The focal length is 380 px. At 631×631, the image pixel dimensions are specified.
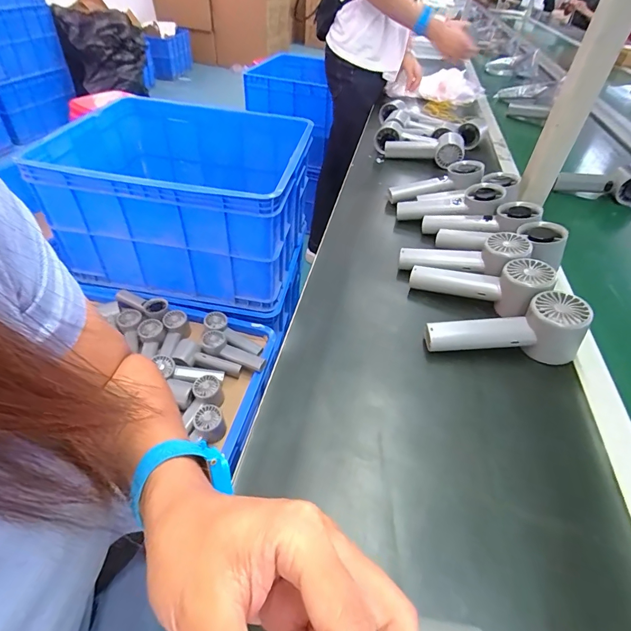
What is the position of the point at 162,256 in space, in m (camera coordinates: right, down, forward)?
(-0.381, -0.149, 0.954)

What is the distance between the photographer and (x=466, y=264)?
49.1 cm

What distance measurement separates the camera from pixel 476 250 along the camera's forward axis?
0.501 metres

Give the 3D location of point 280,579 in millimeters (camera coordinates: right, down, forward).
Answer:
(-16, 115, 174)

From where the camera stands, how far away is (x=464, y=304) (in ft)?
1.551

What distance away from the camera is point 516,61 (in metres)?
1.468

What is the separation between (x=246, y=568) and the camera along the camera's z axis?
15.0cm

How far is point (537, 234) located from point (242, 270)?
650 mm

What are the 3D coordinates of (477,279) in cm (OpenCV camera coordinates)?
(20.0, -4.6, 47.0)

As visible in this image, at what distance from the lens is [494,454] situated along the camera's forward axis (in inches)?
13.82

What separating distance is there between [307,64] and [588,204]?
150.0 cm

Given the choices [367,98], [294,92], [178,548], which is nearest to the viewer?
[178,548]

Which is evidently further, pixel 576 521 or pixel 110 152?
pixel 110 152

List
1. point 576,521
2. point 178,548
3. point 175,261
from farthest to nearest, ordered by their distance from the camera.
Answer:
point 175,261 > point 576,521 > point 178,548

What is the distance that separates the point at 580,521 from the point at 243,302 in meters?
0.841

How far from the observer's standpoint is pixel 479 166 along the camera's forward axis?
2.075ft

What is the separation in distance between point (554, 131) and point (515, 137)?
0.662 meters

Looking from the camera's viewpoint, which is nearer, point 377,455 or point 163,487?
point 163,487

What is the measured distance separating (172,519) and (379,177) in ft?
2.288

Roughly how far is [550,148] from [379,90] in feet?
2.270

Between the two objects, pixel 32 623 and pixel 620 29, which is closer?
pixel 32 623

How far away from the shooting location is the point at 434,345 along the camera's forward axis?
40.7 cm

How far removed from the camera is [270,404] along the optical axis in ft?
1.206
